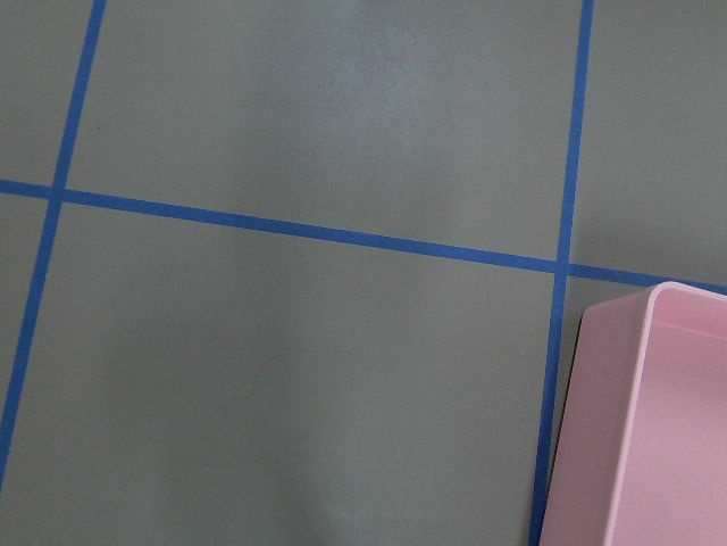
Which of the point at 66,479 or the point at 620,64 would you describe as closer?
the point at 66,479

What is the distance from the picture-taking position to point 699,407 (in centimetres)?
42.1

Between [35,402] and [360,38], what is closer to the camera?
[35,402]

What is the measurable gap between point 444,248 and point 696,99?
0.258 metres

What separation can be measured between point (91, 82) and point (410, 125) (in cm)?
25.7

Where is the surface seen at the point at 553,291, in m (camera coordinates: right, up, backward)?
(0.153, -0.017, -0.425)

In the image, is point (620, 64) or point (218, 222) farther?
point (620, 64)

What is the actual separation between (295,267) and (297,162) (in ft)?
0.280

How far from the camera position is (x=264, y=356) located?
40.5 centimetres

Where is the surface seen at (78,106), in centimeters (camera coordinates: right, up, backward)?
(-22.6, 13.0, -41.4)

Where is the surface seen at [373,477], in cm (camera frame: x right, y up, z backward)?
(0.6, -15.7, -40.1)

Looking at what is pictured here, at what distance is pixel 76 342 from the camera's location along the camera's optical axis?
396 millimetres

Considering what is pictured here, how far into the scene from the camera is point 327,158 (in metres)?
0.423

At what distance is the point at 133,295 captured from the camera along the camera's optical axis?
0.403 meters

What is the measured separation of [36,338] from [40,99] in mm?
187

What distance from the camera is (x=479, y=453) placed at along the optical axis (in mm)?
408

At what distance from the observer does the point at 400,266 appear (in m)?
0.418

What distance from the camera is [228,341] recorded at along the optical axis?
0.404 m

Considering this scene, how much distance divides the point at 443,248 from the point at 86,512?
1.095 feet

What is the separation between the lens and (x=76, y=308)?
39.9 cm

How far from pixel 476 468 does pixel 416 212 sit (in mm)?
206
